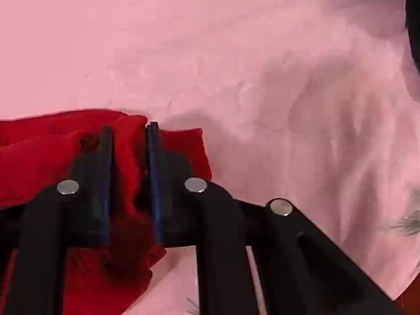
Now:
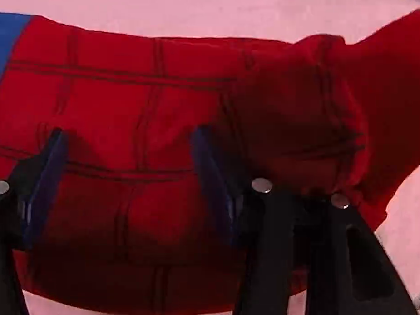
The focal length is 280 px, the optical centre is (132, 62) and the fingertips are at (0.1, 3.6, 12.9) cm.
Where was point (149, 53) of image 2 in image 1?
[9, 135]
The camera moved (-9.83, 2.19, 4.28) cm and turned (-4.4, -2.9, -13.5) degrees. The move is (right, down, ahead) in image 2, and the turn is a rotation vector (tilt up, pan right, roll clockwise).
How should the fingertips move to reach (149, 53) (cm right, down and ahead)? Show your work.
In image 1: (9, 135)
Lens distortion: too large to triangulate
Estimated depth ≈ 14.7 cm
Right of the camera = (x − centre x) × depth ÷ focal length = (149 − 132) × 14.7 ÷ 280 = 0.9 cm
Down from the camera = (y − centre y) × depth ÷ focal length = (53 − 62) × 14.7 ÷ 280 = -0.5 cm
Offset = (right, down, depth) − fingertips = (0.9, -0.5, 14.7) − (0.1, 3.6, 12.9) = (0.8, -4.1, 1.8) cm
Would closing now pinch that exact spot? no
